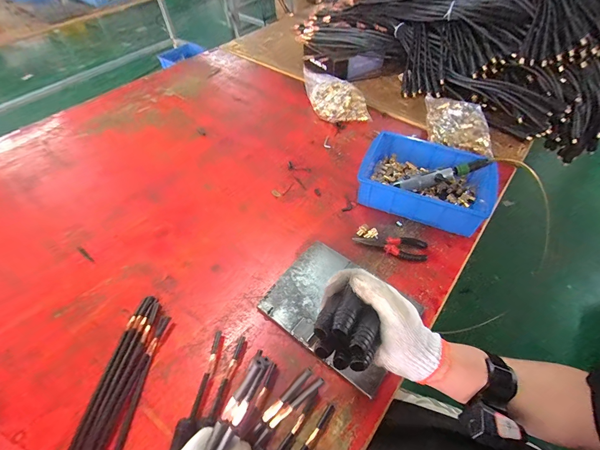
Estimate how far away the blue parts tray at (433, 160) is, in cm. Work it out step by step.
Edges: (361, 162), (495, 203)
Actual size across the line of sight ≈ 33.7 cm
Apparent size = sqrt((495 - 361)^2 + (203 - 162)^2) = 140 px
Focal length ≈ 290 px
Distance = focal length * actual size / apparent size = 290 * 33.7 / 140 = 69.8 cm
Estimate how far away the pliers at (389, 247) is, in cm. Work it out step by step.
Edges: (352, 239), (426, 247)
Actual size across the line of sight ≈ 16.3 cm
Apparent size = sqrt((426 - 352)^2 + (247 - 239)^2) = 74 px
Distance = focal length * actual size / apparent size = 290 * 16.3 / 74 = 63.9 cm
